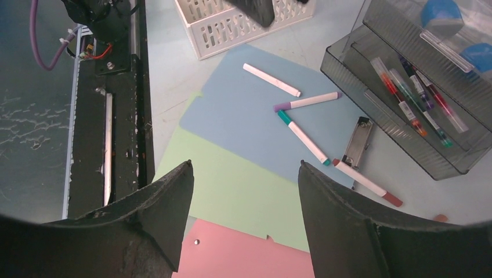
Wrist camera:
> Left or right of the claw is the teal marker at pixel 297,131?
right
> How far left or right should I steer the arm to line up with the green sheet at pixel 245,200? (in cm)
0.3 cm left
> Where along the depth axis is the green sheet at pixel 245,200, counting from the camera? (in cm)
39.3 cm
